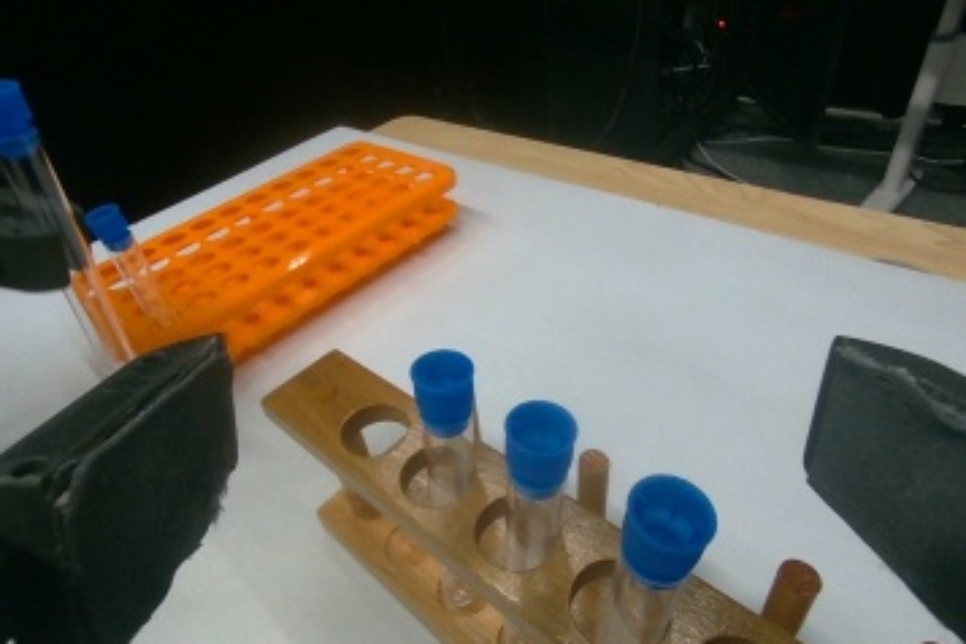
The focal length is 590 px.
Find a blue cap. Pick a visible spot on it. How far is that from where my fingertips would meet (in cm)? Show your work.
Where the fingertips would meet: pixel (505, 358), depth ≈ 11.2 cm
Blue cap: pixel (542, 426), depth ≈ 13.4 cm
Forward = object depth − fingertip depth = 13.4 − 11.2 = 2.2 cm
Right of the fingertips ≈ 1.0 cm
Down from the fingertips ≈ 1.7 cm
Total distance = √(forward² + right² + down²) = √(2.2² + 1.0² + 1.7²) = 3.0 cm
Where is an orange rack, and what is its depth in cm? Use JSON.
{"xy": [266, 255], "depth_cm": 37.0}
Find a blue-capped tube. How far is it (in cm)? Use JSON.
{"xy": [669, 520], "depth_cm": 11.5}
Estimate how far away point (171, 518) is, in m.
0.070
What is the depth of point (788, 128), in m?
1.648
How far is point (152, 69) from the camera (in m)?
0.991
